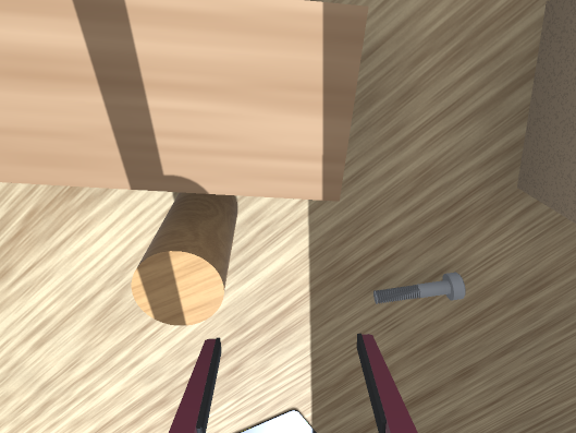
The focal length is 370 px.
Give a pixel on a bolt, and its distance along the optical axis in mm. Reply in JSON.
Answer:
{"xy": [444, 286], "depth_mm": 161}

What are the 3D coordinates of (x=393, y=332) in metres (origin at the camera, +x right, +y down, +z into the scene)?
(0.050, 0.055, 0.181)

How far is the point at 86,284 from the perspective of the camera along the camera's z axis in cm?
16.1

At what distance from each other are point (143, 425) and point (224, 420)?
43mm

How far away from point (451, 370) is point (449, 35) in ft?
0.52

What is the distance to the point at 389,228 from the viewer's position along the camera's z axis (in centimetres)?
15.6

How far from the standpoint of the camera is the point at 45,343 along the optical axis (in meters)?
0.17

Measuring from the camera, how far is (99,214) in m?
0.15

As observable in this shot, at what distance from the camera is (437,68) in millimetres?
129

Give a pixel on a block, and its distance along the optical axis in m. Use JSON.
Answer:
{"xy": [85, 82], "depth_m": 0.085}

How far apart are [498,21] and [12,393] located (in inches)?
10.37

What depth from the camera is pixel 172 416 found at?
200 millimetres

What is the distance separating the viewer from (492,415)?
8.33 inches

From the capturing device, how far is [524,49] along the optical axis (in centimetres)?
12.7

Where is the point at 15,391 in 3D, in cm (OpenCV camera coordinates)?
(-13.4, 8.5, 18.6)

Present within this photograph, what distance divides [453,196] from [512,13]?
0.218 ft

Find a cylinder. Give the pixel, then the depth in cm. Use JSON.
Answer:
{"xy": [187, 260], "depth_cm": 9.7}
